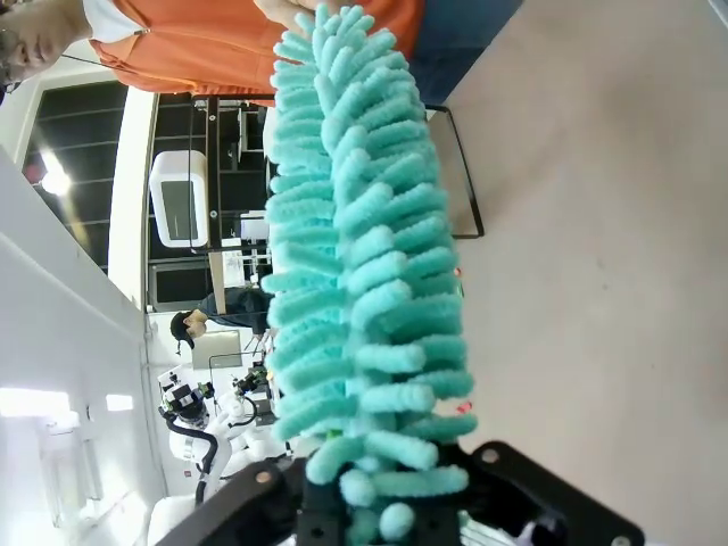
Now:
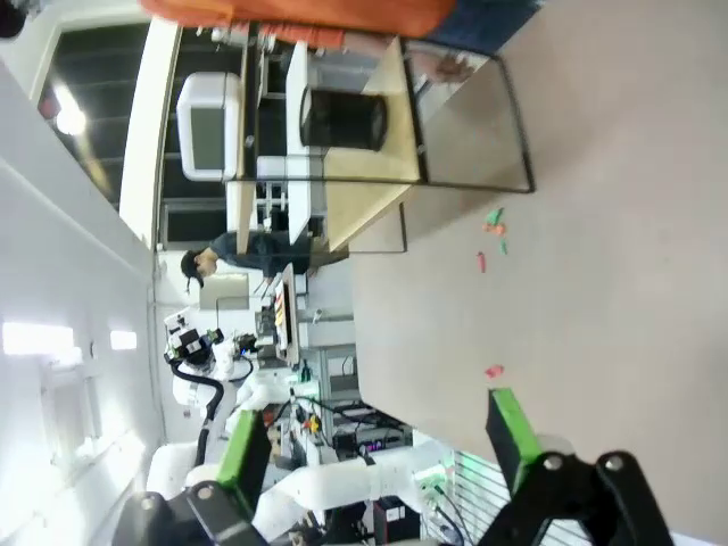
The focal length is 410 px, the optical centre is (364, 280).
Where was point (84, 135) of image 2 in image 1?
[68, 197]
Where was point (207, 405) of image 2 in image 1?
[203, 459]
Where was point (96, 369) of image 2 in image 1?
[93, 431]
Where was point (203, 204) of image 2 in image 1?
[190, 263]
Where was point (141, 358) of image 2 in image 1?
[138, 419]
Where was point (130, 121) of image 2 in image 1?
[113, 182]
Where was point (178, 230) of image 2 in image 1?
[166, 290]
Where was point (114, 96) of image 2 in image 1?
[97, 157]
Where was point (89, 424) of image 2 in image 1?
[90, 486]
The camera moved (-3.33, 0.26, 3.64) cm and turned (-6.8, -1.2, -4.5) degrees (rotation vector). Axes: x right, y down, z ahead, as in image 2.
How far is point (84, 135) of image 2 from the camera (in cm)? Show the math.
Same point in image 1: (68, 197)
Lens distortion: too large to triangulate
Depth by eye ≈ 457.7 cm
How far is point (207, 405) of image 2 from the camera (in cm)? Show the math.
Same point in image 1: (203, 459)
Lens distortion: too large to triangulate
Depth by eye ≈ 99.6 cm
